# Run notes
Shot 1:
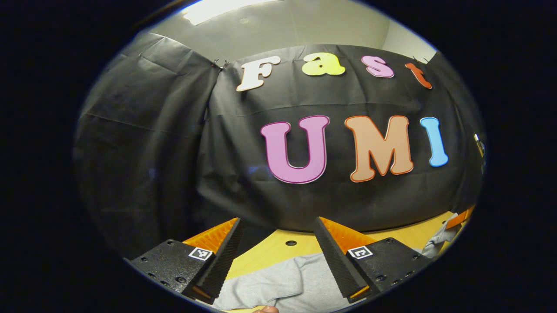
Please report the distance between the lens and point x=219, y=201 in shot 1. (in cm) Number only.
68
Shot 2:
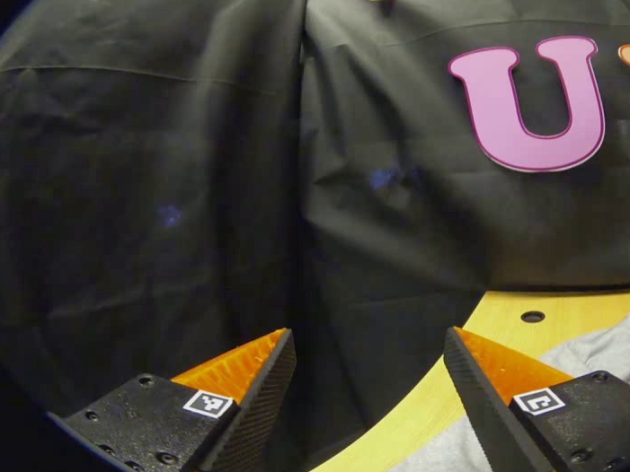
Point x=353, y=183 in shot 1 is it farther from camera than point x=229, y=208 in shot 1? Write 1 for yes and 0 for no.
0
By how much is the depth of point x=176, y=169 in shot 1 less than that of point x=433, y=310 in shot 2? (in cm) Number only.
12
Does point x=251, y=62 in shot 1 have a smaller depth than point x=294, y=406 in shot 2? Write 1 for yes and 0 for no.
0
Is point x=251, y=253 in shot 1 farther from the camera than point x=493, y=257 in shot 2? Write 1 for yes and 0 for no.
0
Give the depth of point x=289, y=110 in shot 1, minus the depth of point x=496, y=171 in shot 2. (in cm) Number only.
13
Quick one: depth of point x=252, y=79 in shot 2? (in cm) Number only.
49
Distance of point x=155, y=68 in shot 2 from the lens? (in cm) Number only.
34
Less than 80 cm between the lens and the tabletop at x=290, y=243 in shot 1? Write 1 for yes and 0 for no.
1
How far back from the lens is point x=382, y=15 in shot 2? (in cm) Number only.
50
